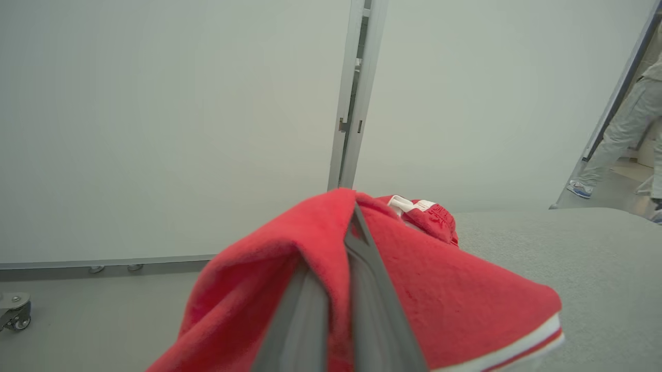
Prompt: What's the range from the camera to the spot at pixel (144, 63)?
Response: It's about 51.7 centimeters away.

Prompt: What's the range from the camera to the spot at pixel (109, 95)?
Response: It's about 52.4 centimeters away.

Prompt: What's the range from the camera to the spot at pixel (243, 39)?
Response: It's about 54.8 centimeters away.

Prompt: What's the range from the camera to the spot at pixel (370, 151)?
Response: It's about 74.9 centimeters away.

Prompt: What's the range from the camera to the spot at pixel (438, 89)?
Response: It's about 71.6 centimeters away.

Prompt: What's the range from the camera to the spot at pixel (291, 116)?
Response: It's about 64.8 centimeters away.

